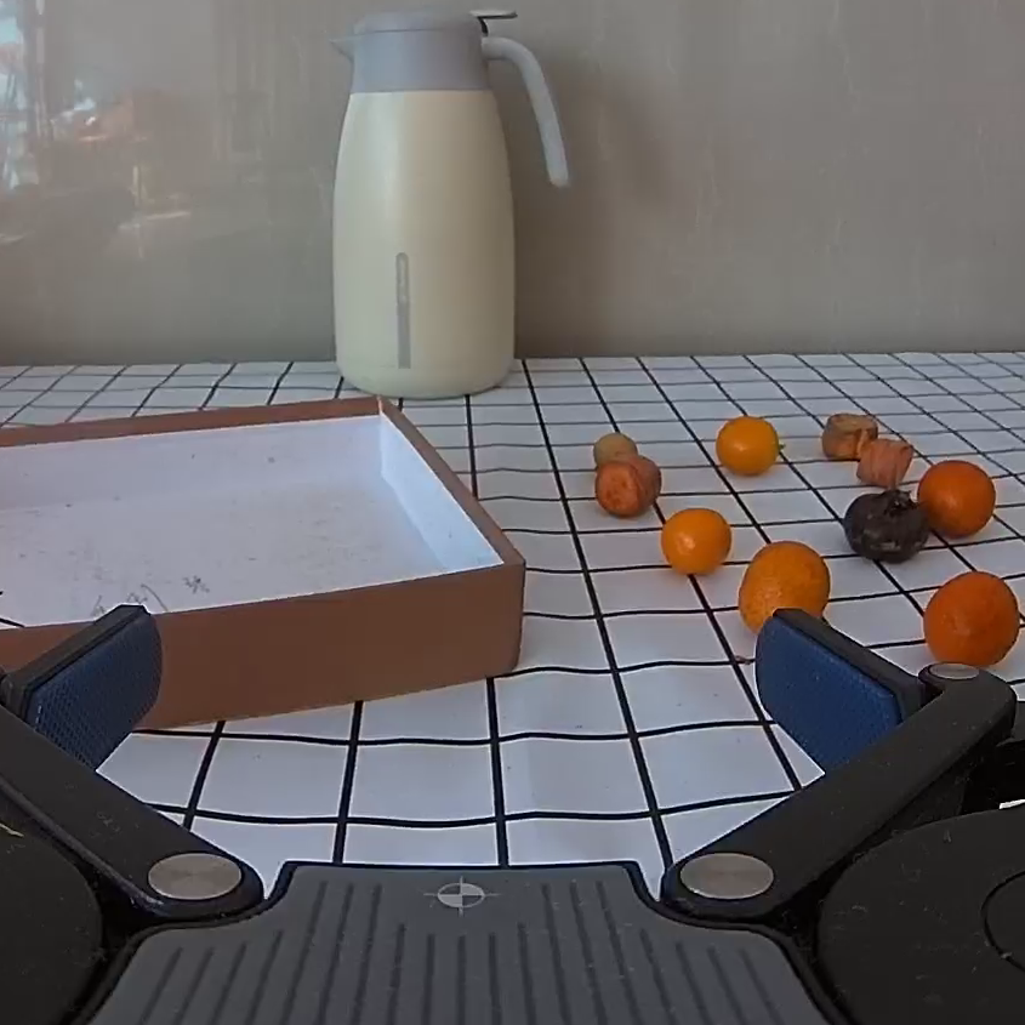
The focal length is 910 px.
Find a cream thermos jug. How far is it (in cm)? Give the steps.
Pixel: (425, 223)
Opposite edges: (451, 12), (451, 394)
Size in the image = 394 - 12 = 382 px
Physical size ≈ 26.6 cm
Depth = focal length · physical size / size in the image = 910 · 26.6 / 382 = 63.4 cm
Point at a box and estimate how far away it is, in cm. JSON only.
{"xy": [311, 557], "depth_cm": 41.0}
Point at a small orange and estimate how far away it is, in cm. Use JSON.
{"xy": [971, 618], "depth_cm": 29.2}
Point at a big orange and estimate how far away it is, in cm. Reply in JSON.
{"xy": [957, 497], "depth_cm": 40.1}
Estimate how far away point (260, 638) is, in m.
0.287
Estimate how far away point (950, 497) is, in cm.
40.3
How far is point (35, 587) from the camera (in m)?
0.370
